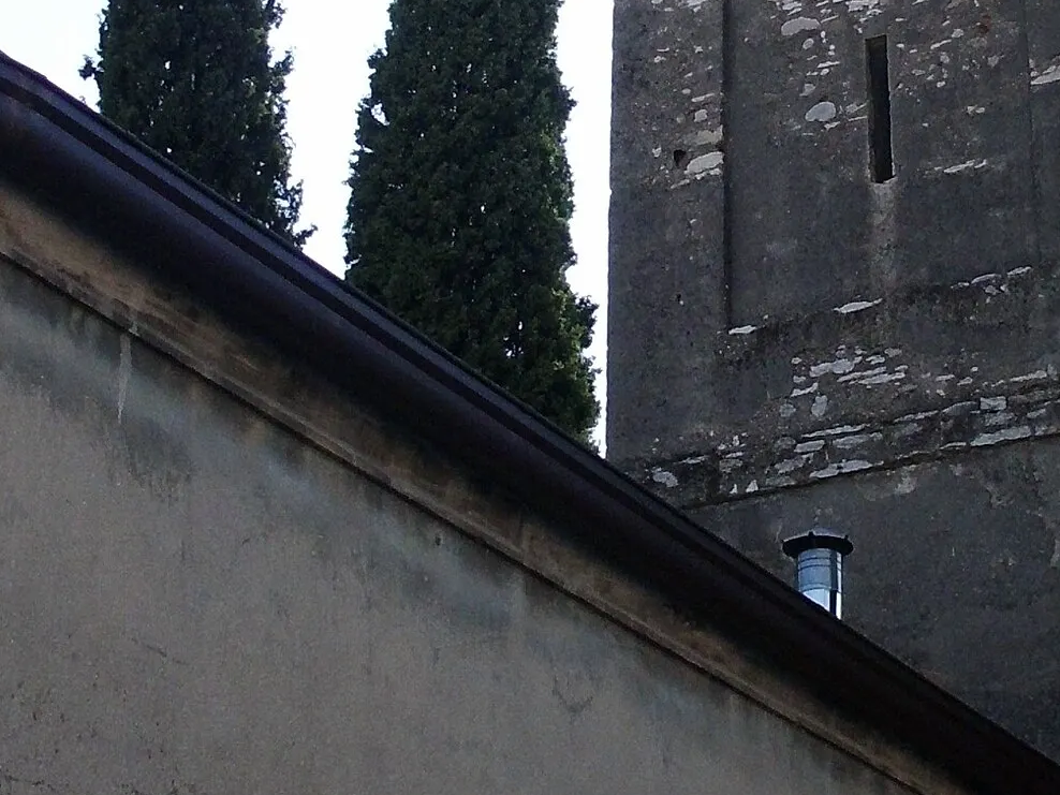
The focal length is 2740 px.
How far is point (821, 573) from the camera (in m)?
10.74
